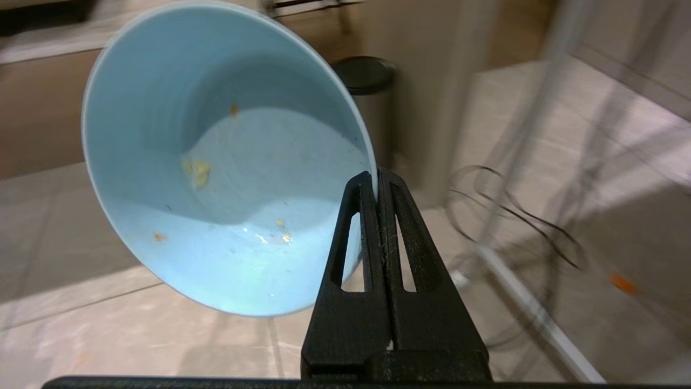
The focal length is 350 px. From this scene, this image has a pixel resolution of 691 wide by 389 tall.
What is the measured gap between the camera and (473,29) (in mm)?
659

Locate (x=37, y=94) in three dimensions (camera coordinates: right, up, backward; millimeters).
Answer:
(-1482, 477, -1642)

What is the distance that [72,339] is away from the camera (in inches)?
31.22

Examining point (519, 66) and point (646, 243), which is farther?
point (519, 66)

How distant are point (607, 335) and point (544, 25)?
1.697 meters

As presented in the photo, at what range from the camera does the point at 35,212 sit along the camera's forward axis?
1.078 meters

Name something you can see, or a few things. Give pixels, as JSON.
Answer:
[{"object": "light-blue dish", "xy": [226, 161]}]

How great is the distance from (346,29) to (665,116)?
1542mm

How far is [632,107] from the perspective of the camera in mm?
1317

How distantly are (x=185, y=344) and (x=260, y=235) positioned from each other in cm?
74.5

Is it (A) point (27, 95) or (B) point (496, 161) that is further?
(A) point (27, 95)

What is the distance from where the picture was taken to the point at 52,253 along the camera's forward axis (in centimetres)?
96.5

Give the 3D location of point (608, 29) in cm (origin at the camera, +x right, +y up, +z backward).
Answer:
(107.9, 68.6, -143.9)

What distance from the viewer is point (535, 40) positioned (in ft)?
5.700

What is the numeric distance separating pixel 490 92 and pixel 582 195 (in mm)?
590

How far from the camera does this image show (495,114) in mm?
1315

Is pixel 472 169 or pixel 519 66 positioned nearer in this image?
pixel 472 169

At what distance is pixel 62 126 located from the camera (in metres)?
1.428
